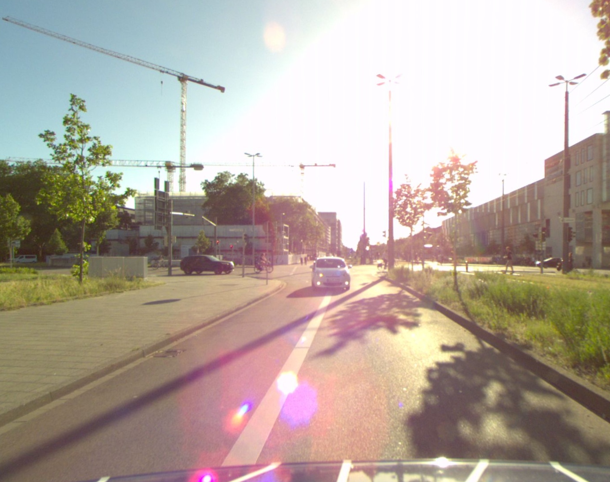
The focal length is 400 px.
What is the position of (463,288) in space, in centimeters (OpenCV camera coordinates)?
(521, 153, 1256)

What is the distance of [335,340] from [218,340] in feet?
7.94

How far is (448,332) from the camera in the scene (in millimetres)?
8266

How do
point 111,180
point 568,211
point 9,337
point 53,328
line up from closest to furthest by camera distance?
point 9,337 < point 53,328 < point 111,180 < point 568,211

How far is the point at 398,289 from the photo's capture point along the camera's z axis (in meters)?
18.0

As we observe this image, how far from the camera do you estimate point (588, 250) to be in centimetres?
6390

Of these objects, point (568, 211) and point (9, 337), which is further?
point (568, 211)

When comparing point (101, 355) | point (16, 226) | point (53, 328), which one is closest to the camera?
point (101, 355)

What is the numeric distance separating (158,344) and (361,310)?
19.6ft

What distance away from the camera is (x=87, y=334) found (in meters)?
8.68

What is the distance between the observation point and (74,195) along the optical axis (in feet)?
51.9

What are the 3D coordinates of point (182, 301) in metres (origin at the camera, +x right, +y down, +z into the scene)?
(-3.97, 2.05, 14.01)

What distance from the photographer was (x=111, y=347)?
7532 millimetres

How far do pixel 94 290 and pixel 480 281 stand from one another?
14136 mm

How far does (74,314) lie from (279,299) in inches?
270

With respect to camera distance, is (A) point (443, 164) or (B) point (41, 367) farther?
(A) point (443, 164)

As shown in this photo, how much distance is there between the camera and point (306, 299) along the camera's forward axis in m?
15.5

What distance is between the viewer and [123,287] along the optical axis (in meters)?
17.2

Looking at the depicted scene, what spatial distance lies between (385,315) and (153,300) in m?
7.92

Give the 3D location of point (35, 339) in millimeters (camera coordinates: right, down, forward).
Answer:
(-4976, 1875, 8147)

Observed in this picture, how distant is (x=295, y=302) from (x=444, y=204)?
6.39 meters

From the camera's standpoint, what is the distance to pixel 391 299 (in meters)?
14.5

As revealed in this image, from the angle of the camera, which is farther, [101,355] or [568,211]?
[568,211]
